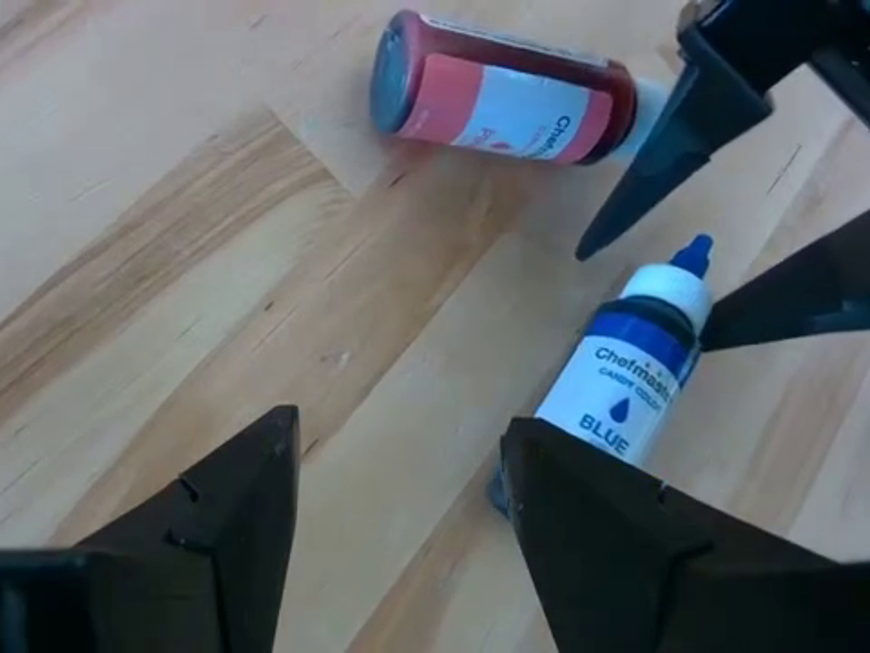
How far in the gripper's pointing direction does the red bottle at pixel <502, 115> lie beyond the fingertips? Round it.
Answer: 9 centimeters
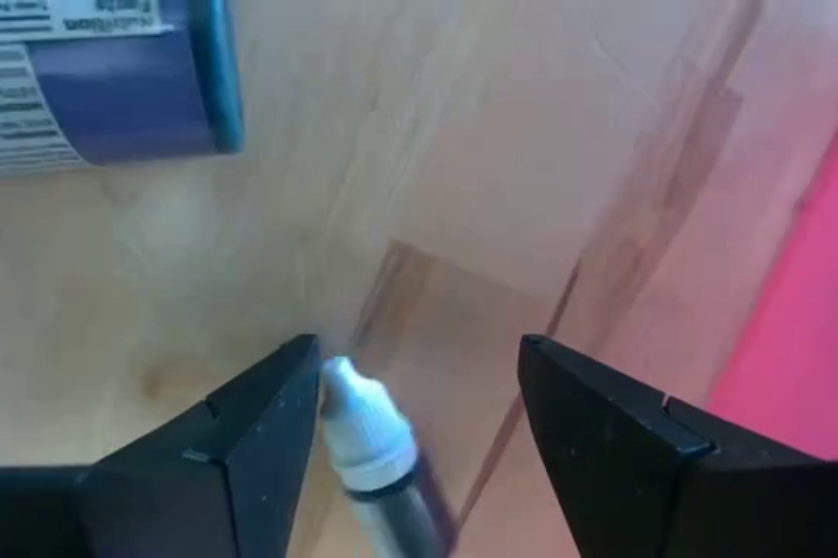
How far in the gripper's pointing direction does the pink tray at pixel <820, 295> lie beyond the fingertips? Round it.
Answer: 3 centimeters
